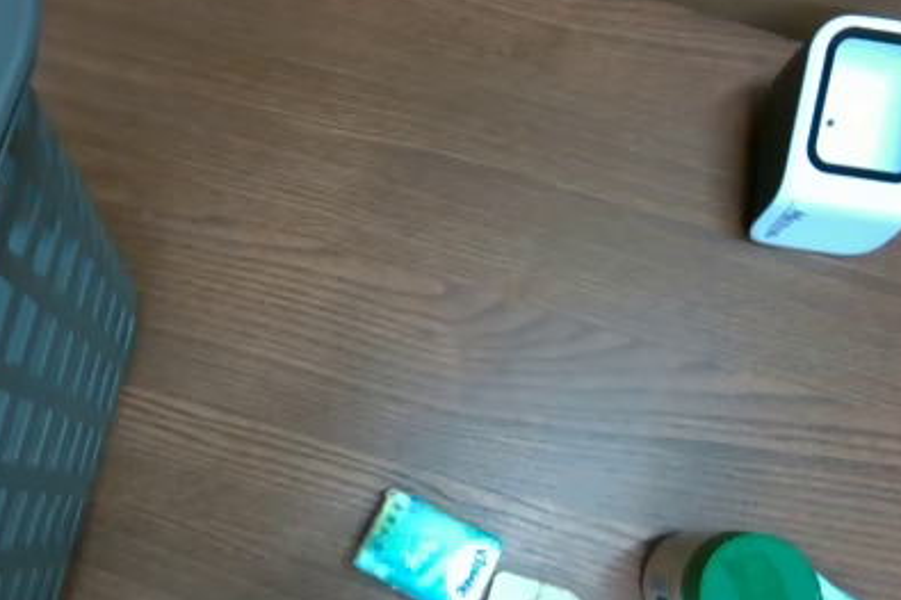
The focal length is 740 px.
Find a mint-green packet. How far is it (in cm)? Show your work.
Location: (427, 553)
Endpoints: (370, 526), (486, 584)
Size in pixels = √((486 - 370)² + (584 - 526)²) = 130 px
Actual size ≈ 7.4 cm
Distance = focal length × actual size / size in pixels = 740 × 7.4 / 130 = 42.1 cm
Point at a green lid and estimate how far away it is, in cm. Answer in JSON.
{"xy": [753, 589], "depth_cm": 37.7}
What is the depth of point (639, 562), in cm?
46.0
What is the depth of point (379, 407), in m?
0.470
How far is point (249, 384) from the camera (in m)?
0.468
